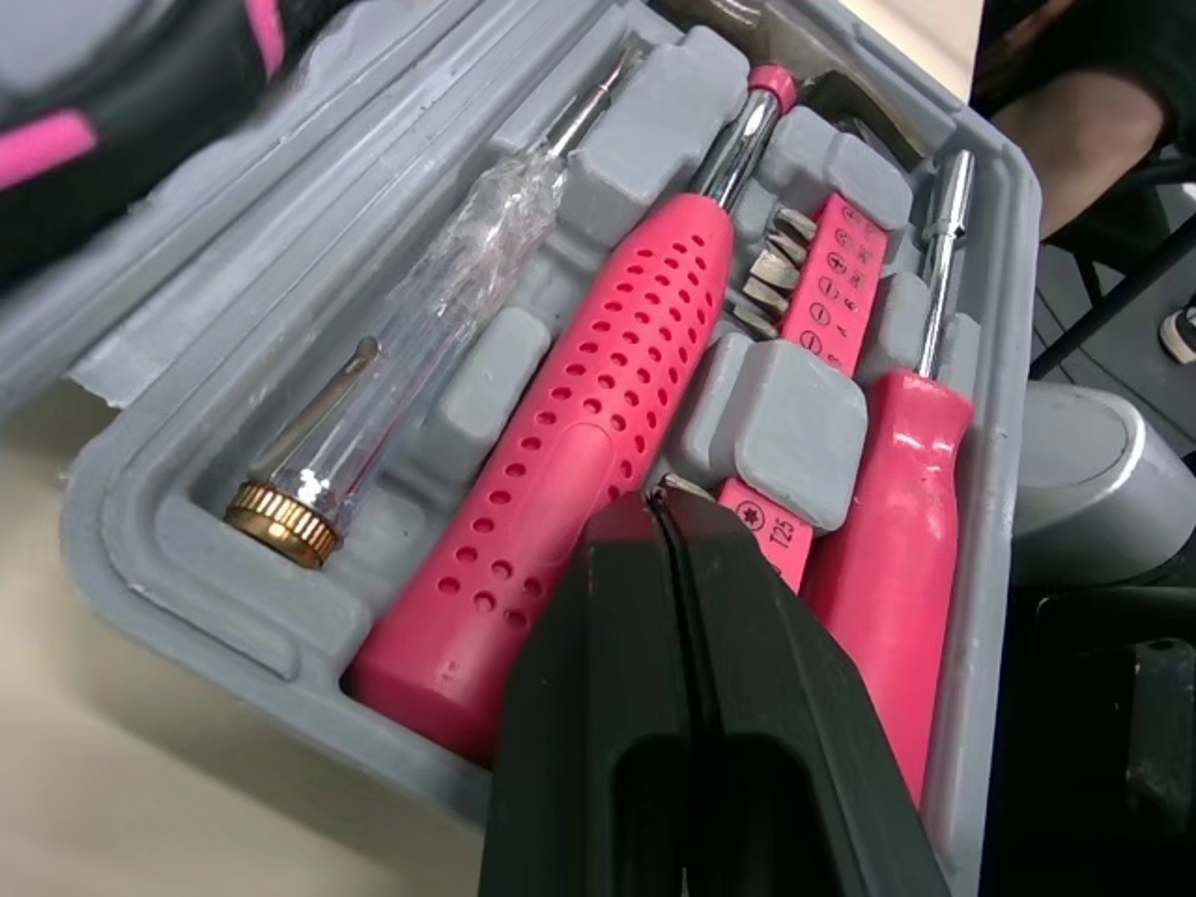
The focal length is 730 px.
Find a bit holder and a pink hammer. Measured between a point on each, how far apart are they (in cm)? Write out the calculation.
Bit holder: pixel (813, 318), depth ≈ 13.6 cm
Pink hammer: pixel (598, 413), depth ≈ 10.6 cm
Difference in the image plane ≈ 4.5 cm
Depth difference = 13.6 − 10.6 = 3.0 cm
Distance = √(difference in the image plane² + depth difference²) = √(4.5² + 3.0²) = 5.4 cm
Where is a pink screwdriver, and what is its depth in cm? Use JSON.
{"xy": [897, 542], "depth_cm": 11.9}
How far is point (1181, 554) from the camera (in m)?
0.256
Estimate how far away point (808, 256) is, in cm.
14.4
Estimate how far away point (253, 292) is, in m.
0.094
